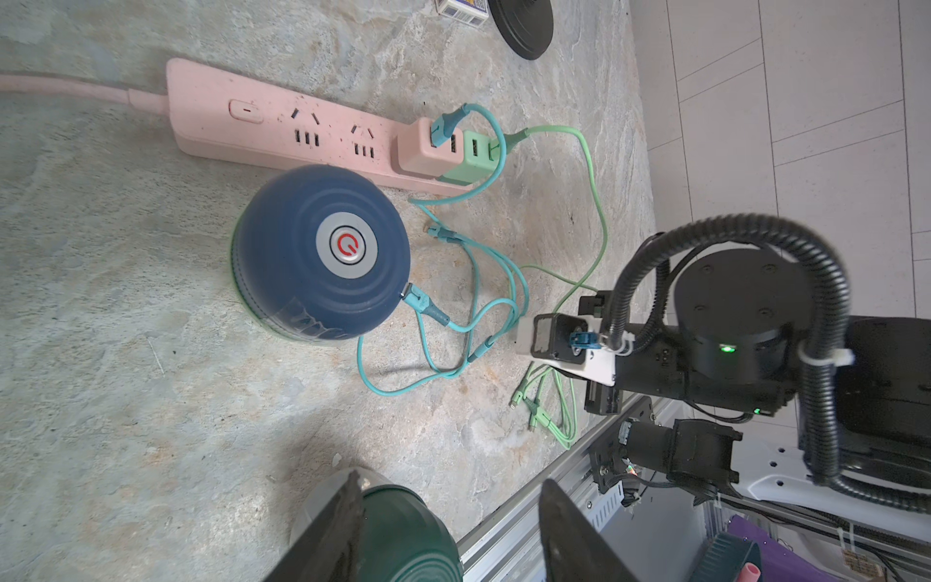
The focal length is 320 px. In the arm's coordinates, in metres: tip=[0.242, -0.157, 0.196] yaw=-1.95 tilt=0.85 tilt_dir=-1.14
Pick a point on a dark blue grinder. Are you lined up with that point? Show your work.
Dark blue grinder: at (322, 252)
Going straight down, the gripper lands at: (297, 401)
Offset right in the image ≈ -0.021 m, after correcting for the viewing angle (in raw pixels, the point is right of the landing spot)
Offset up in the image ≈ 0.077 m
Image right, in the arm's axes = (cos(yaw), sin(yaw)) = (cos(-1.95), sin(-1.95)) = (-0.370, -0.929)
Image up, in the arm's axes = (-sin(yaw), cos(yaw)) = (0.929, -0.370)
Move = offset right * image right + offset up * image up = -0.021 * (-0.370, -0.929) + 0.077 * (0.929, -0.370) = (0.079, -0.009) m
Target = tip + move = (0.242, -0.157) + (0.079, -0.009) = (0.321, -0.166) m
Distance to move = sqrt(0.079^2 + (-0.009)^2) = 0.080 m
Lined up (within 0.02 m)? 0.080 >= 0.02, so no
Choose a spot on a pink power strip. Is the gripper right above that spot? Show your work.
Pink power strip: at (281, 131)
Going straight down, the gripper lands at: (297, 401)
Offset right in the image ≈ -0.026 m
Offset up in the image ≈ 0.170 m
Image right, in the arm's axes = (cos(yaw), sin(yaw)) = (cos(-1.95), sin(-1.95)) = (-0.370, -0.929)
Image up, in the arm's axes = (-sin(yaw), cos(yaw)) = (0.929, -0.370)
Move = offset right * image right + offset up * image up = -0.026 * (-0.370, -0.929) + 0.170 * (0.929, -0.370) = (0.168, -0.039) m
Target = tip + move = (0.242, -0.157) + (0.168, -0.039) = (0.410, -0.196) m
Distance to move = sqrt(0.168^2 + (-0.039)^2) = 0.172 m
Lined up (within 0.02 m)? 0.172 >= 0.02, so no
